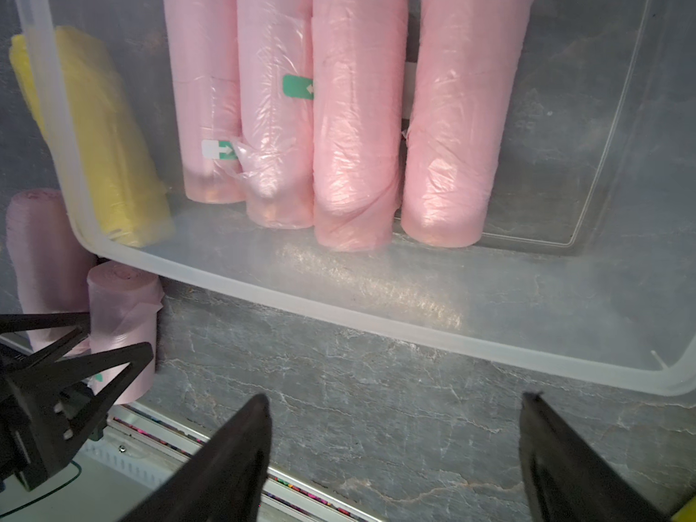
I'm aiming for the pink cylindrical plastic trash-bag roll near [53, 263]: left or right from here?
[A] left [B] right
A
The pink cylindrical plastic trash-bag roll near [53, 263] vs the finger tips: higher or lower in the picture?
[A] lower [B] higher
B
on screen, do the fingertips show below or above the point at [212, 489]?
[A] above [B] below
A
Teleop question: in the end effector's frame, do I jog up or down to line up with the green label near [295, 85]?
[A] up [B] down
A
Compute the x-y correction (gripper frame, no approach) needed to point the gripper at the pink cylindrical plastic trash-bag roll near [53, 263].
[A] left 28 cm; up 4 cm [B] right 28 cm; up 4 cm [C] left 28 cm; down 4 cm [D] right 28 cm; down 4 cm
C
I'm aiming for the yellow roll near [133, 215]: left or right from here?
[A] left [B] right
A
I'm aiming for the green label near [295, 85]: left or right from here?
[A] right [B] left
B
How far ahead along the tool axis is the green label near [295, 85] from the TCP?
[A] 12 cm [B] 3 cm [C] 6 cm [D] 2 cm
A
